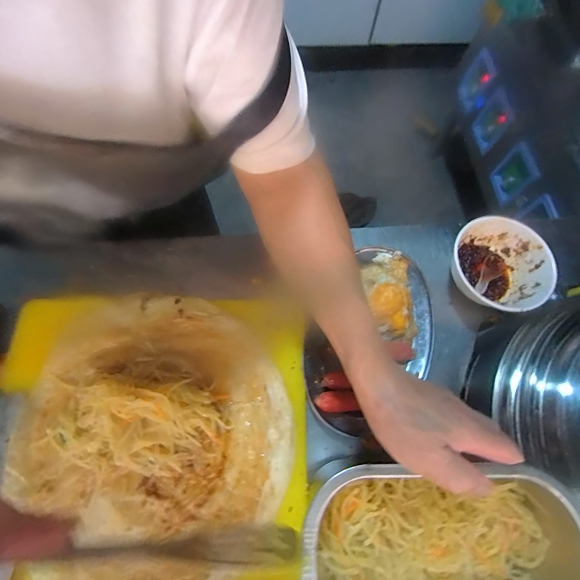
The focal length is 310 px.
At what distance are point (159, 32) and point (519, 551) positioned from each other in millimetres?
503

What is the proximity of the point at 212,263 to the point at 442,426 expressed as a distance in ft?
1.080

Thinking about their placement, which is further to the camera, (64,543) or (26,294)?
(26,294)

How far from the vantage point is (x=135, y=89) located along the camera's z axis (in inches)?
7.87

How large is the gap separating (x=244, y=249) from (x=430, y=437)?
0.308 metres

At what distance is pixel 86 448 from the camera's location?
329mm

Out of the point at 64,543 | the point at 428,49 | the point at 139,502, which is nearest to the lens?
the point at 64,543

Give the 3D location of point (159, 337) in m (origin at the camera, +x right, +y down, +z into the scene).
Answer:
(-0.158, 0.058, 0.374)

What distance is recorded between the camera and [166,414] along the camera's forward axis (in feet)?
1.078

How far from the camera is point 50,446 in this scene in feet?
1.077

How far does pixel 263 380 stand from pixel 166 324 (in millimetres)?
138

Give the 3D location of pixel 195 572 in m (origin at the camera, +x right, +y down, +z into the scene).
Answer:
(-0.092, 0.273, 0.299)

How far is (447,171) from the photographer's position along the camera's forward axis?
1362 millimetres

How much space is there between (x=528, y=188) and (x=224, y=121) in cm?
94.6

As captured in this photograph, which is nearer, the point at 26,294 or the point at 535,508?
the point at 535,508

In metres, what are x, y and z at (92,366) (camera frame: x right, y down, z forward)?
(-0.227, 0.088, 0.354)

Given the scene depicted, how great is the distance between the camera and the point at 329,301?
0.923ft

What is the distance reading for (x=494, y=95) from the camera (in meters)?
0.924

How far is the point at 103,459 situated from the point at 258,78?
39.5 centimetres

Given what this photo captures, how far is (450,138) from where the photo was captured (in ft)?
4.356

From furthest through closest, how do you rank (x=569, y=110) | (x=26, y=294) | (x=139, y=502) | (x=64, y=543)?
(x=569, y=110)
(x=26, y=294)
(x=139, y=502)
(x=64, y=543)

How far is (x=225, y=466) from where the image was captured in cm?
33.8

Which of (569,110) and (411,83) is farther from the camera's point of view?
(411,83)
